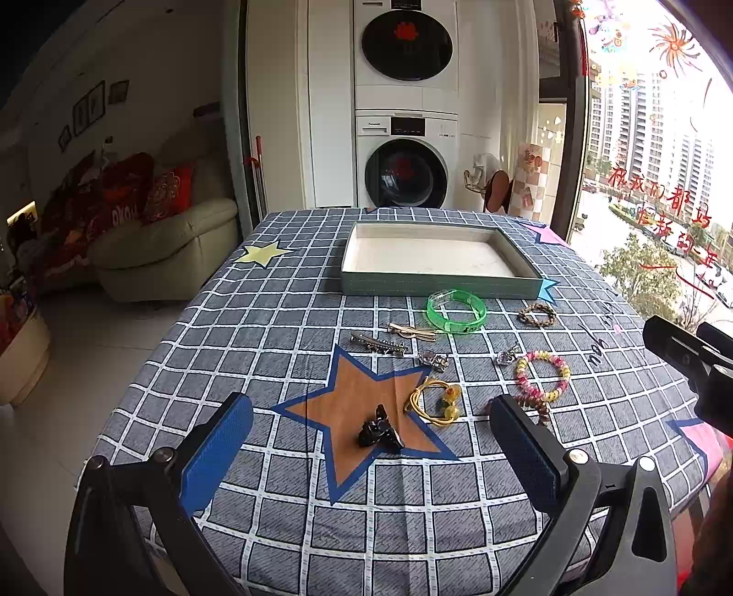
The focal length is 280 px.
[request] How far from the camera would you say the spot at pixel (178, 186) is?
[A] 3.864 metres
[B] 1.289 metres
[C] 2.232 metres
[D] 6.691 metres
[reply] B
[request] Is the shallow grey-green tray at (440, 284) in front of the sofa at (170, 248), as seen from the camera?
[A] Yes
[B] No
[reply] A
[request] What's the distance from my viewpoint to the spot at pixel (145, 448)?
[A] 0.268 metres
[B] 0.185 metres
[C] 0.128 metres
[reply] B
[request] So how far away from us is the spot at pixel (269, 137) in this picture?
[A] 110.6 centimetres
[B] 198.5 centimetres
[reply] A
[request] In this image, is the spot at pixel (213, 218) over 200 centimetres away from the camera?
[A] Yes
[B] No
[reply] B
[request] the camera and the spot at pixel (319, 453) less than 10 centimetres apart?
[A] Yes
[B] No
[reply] B
